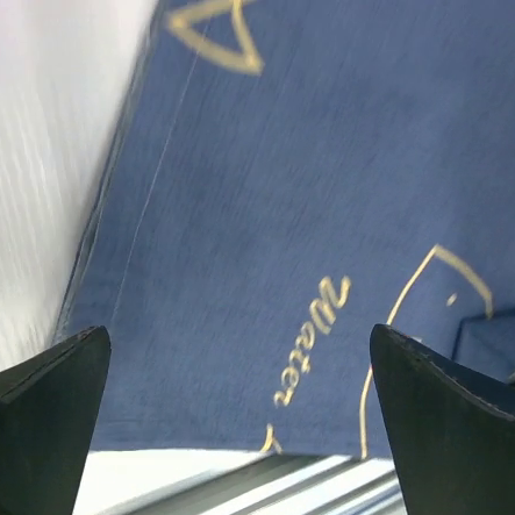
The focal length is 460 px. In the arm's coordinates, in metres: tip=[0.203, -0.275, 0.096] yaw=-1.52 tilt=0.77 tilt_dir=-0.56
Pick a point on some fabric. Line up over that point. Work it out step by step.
Fabric: pixel (338, 167)
Spot straight below the gripper: (157, 282)
Error right in the image ≈ 0.107 m
Error up in the image ≈ 0.052 m
Image right, in the arm's axes = (cos(yaw), sin(yaw)) = (cos(-1.52), sin(-1.52)) = (0.051, -0.999)
Image up, in the arm's axes = (-sin(yaw), cos(yaw)) = (0.999, 0.051)
Move = error right × image right + error up × image up = 0.107 × (0.051, -0.999) + 0.052 × (0.999, 0.051) = (0.057, -0.104) m
Goal = tip + move = (0.203, -0.275) + (0.057, -0.104) = (0.260, -0.379) m
Distance to move = √(0.057² + (-0.104)²) = 0.119 m
Already lined up (within 0.02 m)? 0.119 ≥ 0.02, so no
